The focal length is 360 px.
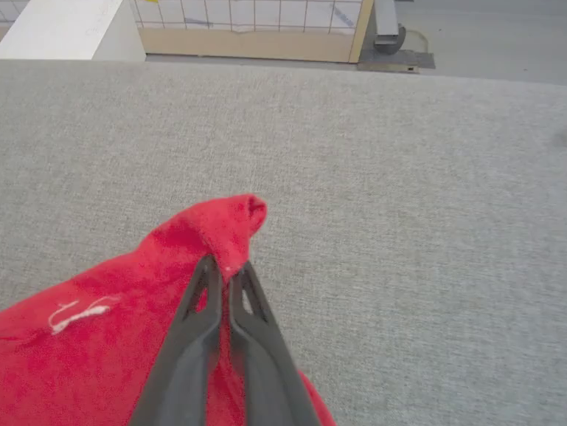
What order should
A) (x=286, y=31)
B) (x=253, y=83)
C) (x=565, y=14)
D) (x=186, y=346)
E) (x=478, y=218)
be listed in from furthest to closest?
(x=565, y=14) > (x=286, y=31) > (x=253, y=83) > (x=478, y=218) > (x=186, y=346)

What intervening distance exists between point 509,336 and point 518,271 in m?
0.035

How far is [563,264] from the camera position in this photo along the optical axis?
8.11 inches

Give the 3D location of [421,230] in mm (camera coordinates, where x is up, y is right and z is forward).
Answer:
(-10, 71, 209)

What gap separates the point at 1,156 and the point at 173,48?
681mm

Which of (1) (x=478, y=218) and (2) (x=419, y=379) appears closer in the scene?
(2) (x=419, y=379)

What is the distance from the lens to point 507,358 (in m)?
0.178

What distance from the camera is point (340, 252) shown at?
0.198 metres

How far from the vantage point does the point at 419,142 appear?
0.245m

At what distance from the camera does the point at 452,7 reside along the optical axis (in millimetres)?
905

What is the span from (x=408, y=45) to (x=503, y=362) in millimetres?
824

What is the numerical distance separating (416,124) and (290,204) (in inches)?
4.06

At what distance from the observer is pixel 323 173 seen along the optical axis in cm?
22.6

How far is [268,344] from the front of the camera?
0.074m

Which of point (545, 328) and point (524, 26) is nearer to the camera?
point (545, 328)

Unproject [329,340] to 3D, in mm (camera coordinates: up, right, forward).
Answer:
(-59, 21, 174)

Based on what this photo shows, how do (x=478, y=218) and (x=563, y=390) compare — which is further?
(x=478, y=218)

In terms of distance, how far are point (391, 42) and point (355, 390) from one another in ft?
2.520

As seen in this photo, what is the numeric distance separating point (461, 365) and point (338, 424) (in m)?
0.062

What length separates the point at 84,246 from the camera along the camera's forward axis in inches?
7.39

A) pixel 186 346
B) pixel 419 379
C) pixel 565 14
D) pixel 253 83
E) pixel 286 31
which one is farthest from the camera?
pixel 565 14

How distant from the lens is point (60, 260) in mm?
182

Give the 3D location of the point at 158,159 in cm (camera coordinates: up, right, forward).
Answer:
(3.4, -7.8, 22.4)
